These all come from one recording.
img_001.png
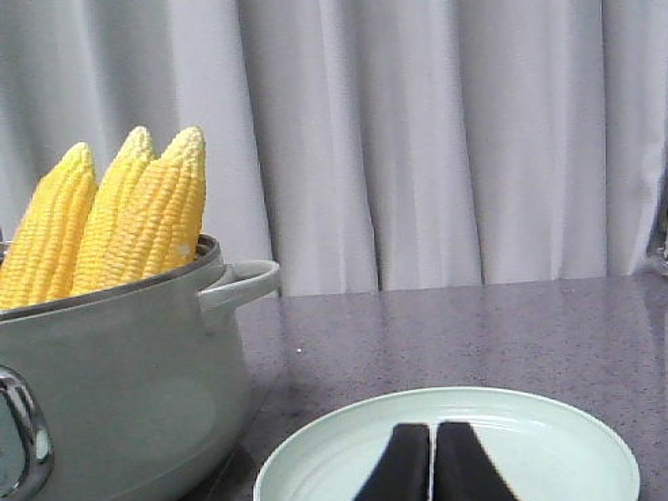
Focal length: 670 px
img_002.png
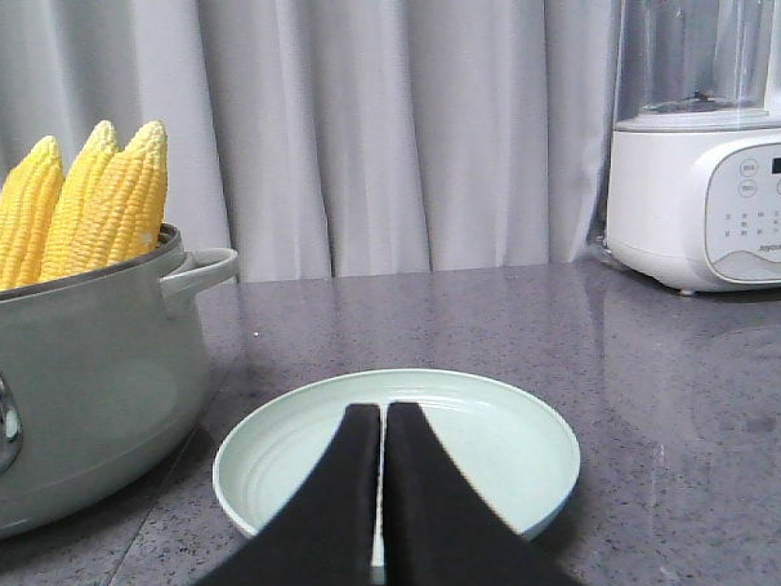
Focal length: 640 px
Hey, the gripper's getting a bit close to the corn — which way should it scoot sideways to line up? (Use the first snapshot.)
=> left
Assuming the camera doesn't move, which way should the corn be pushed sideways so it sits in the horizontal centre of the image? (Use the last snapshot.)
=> right
